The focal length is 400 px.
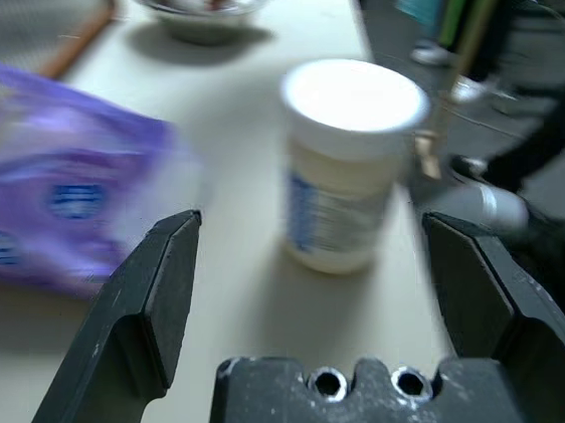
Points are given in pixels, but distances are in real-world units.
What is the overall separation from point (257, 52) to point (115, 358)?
428 millimetres

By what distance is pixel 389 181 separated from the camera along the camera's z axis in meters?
0.191

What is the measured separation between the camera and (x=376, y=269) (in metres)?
0.240

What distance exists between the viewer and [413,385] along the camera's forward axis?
2.48 inches

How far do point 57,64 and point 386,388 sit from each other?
0.421 metres

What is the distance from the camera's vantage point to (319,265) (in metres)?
0.230

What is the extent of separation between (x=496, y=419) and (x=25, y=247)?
0.652 ft

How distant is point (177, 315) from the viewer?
3.33 inches

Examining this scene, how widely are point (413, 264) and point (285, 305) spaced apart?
0.273ft

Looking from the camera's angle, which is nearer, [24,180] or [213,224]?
[24,180]

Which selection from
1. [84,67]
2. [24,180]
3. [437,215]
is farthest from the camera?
[84,67]

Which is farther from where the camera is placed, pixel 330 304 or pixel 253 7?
pixel 253 7

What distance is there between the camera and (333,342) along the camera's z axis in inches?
8.21

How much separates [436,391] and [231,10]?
44.4 centimetres

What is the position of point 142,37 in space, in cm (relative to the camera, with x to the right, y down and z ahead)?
(-16.6, -20.6, 46.6)

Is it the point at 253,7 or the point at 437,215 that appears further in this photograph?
the point at 253,7

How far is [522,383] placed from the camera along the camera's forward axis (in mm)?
72

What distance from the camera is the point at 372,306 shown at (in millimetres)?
223

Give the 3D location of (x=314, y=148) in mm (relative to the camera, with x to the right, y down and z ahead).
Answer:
(14, -29, 179)

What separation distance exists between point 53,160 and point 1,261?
2.14 inches

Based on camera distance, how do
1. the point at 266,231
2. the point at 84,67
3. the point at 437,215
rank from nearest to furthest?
the point at 437,215 < the point at 266,231 < the point at 84,67

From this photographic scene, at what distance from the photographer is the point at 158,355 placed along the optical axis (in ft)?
0.239

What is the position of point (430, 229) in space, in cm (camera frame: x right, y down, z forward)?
(4.0, 0.5, 10.7)
